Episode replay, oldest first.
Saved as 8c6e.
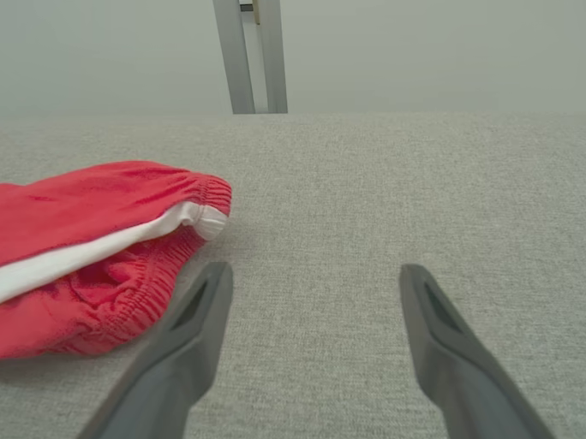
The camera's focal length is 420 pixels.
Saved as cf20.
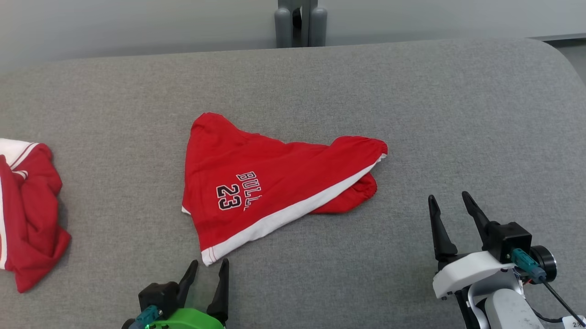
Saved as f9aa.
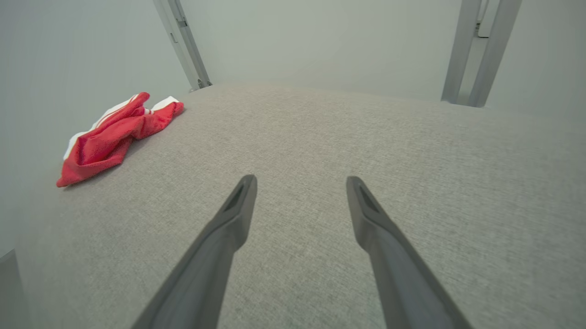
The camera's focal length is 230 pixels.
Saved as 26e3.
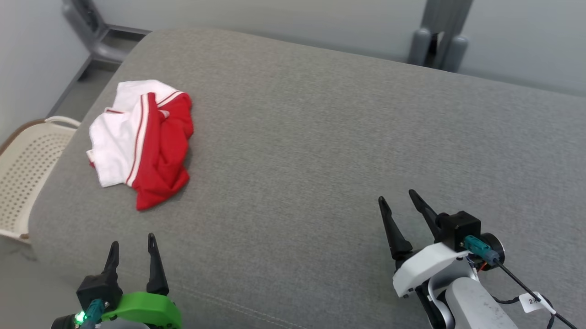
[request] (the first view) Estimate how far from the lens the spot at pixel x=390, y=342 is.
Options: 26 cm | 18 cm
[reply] 18 cm
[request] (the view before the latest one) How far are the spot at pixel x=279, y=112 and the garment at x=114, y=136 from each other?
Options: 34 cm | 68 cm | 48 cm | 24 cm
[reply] 24 cm
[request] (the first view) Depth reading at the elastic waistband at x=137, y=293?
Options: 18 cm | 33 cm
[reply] 18 cm
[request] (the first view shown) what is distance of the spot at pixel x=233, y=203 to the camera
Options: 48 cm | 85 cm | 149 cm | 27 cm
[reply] 27 cm
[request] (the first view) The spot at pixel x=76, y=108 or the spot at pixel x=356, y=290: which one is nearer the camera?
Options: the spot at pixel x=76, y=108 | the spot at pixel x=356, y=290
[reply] the spot at pixel x=356, y=290
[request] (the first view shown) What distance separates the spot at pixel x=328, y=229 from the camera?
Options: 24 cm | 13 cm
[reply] 24 cm
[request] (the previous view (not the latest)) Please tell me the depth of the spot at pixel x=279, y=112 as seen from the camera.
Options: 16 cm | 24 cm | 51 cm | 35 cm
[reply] 35 cm
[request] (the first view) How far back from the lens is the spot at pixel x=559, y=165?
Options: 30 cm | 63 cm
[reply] 30 cm
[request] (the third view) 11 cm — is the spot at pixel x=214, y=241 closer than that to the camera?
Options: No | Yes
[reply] Yes
